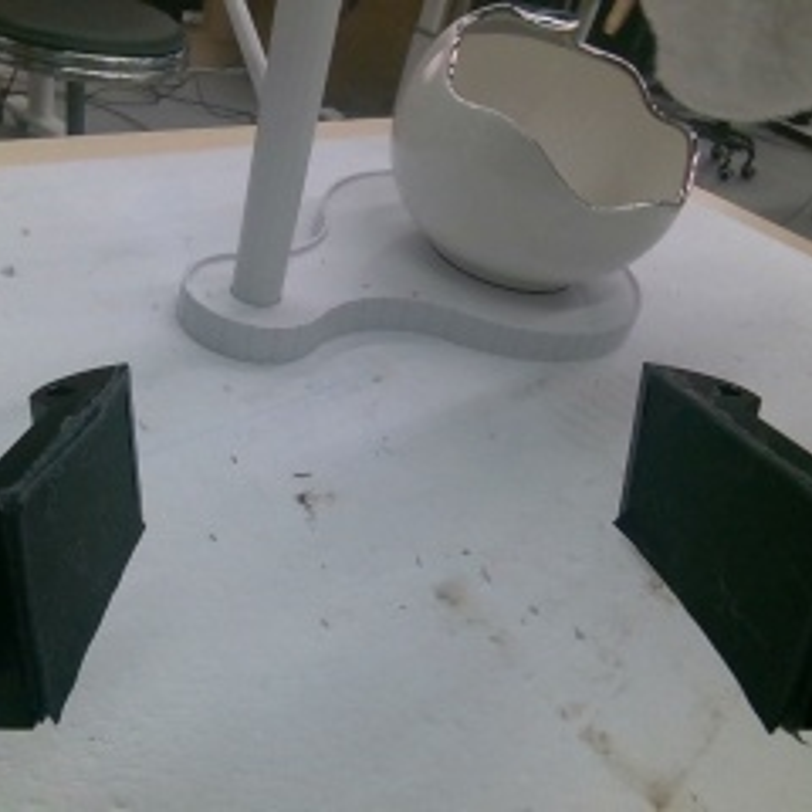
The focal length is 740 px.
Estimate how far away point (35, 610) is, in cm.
7.2
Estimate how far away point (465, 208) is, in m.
0.311
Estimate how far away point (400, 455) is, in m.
0.255
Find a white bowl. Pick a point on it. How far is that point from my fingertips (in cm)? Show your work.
Where the fingertips would meet: pixel (381, 454), depth ≈ 11.4 cm
White bowl: pixel (543, 164), depth ≈ 28.3 cm
Forward = object depth - fingertip depth = 28.3 - 11.4 = 16.9 cm
Right of the fingertips ≈ 7.7 cm
Down from the fingertips ≈ -10.1 cm
Distance = sqrt(forward^2 + right^2 + down^2) = sqrt(16.9^2 + 7.7^2 + (-10.1)^2) = 21.1 cm
